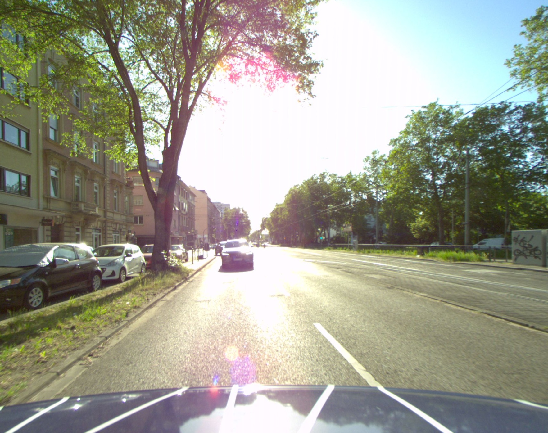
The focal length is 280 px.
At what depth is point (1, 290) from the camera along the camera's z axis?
16.2ft

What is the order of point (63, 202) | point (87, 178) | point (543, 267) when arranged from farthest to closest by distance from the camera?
point (87, 178) > point (63, 202) > point (543, 267)

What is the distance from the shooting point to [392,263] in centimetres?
1675

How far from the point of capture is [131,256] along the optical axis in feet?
36.3

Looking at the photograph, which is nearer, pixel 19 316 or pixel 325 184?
pixel 19 316

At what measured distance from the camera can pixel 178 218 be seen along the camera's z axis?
52149 mm

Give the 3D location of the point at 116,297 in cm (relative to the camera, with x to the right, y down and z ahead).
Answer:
(-449, 229, 726)

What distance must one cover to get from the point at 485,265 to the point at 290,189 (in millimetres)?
65929

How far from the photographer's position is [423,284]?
30.8 ft

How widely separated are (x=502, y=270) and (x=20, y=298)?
17.7 metres

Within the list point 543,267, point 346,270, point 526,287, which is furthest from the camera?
point 543,267

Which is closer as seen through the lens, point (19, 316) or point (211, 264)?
point (19, 316)

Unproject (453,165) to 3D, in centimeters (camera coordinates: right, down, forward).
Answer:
(1893, -522, 3441)

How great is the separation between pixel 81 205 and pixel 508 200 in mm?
37534

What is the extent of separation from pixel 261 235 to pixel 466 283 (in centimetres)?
5677

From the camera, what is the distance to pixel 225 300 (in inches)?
302

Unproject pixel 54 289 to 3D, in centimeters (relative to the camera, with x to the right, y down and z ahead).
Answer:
(-529, 173, 598)

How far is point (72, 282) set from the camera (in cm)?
671

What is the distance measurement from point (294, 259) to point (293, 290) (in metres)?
11.0

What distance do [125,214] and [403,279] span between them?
26.9 m

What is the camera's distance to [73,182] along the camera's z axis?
19516 millimetres

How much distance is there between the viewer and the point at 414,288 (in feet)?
28.8
